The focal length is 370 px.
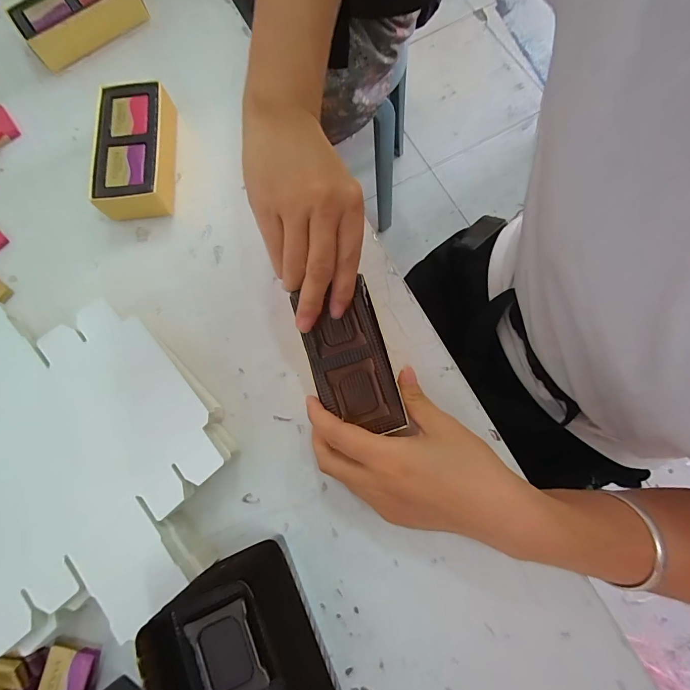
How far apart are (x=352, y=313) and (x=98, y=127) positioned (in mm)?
272

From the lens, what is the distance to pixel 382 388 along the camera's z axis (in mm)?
252

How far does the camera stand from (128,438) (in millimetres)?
255

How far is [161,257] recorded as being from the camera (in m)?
0.320

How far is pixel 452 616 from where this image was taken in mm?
246

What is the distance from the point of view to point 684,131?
0.577ft

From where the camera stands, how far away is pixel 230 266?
31.1cm

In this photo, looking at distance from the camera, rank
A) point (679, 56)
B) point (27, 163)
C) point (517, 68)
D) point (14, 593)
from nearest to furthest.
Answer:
point (679, 56) < point (14, 593) < point (27, 163) < point (517, 68)

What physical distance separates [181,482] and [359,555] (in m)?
0.131

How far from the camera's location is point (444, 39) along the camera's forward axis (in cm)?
128.1

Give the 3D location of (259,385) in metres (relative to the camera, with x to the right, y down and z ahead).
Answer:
(-0.067, 0.032, 0.288)

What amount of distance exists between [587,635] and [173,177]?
0.472m

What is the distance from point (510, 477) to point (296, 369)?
0.164 metres

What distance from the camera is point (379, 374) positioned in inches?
9.95

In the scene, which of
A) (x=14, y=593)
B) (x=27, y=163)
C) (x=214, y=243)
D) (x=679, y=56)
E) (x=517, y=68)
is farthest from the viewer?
(x=517, y=68)

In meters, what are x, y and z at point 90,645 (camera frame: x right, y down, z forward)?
(-0.174, 0.205, 0.252)

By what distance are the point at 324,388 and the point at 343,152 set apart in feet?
3.410

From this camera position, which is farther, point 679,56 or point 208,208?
point 208,208

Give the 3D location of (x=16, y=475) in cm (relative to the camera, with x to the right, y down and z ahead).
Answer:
(-22.0, 8.7, 24.6)

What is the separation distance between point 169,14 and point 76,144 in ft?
0.570

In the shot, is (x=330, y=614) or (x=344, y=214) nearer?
(x=344, y=214)

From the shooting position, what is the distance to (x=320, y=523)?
10.30 inches
